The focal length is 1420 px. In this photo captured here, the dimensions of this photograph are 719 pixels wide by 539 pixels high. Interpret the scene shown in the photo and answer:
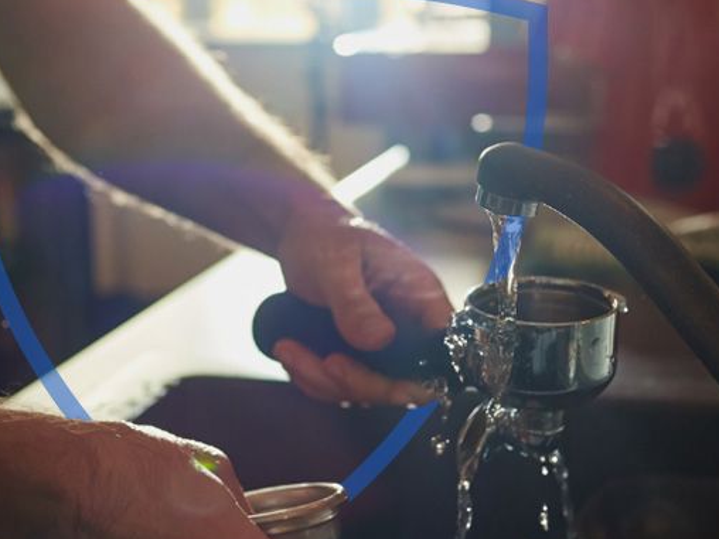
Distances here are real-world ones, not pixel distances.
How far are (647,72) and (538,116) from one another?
0.78 metres

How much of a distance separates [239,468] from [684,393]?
380mm

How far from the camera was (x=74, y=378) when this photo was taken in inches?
46.4

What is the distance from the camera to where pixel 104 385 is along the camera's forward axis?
1.17 meters

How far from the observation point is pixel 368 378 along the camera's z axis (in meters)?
0.99

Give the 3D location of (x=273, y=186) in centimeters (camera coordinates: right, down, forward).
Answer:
(-7, -7, 121)

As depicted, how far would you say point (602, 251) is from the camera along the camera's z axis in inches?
58.3

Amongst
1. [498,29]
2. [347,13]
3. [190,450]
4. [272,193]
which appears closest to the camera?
[190,450]

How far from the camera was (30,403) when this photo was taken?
105 centimetres

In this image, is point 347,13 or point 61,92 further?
point 347,13

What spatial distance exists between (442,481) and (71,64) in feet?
1.83

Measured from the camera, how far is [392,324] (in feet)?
3.22

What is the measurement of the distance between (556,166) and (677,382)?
23.9 inches

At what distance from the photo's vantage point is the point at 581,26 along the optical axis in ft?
6.33

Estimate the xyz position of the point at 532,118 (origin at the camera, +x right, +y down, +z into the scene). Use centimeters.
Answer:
(14, -12, 117)

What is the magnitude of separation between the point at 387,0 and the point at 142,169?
3.58m

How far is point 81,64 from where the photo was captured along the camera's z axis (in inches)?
53.6

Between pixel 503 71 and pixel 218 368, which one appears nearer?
pixel 218 368

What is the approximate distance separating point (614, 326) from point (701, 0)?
122cm

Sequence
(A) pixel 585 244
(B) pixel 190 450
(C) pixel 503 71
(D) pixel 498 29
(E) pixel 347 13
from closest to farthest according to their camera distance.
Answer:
(B) pixel 190 450 → (A) pixel 585 244 → (C) pixel 503 71 → (D) pixel 498 29 → (E) pixel 347 13

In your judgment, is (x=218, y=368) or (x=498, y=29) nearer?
(x=218, y=368)

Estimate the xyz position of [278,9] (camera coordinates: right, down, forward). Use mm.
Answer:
(-298, -952, 5177)

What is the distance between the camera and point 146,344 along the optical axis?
1.30 meters
